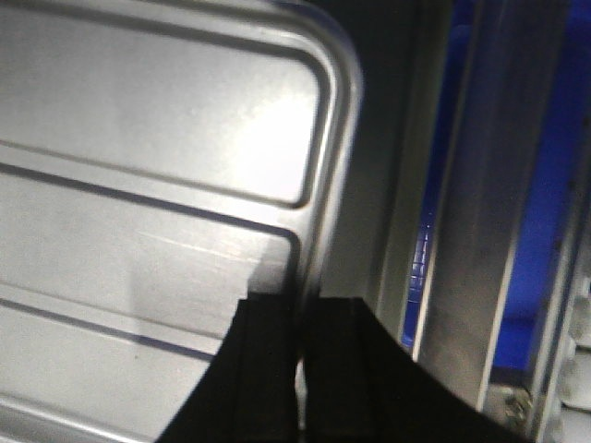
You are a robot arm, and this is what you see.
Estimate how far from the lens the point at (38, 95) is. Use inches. 4.8 inches
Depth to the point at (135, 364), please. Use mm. 142 millimetres
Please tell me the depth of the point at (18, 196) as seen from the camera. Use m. 0.132 metres
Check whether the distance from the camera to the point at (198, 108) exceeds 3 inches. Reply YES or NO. YES
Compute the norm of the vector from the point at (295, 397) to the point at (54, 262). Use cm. 9.3 centimetres
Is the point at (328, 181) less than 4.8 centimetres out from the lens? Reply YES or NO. NO
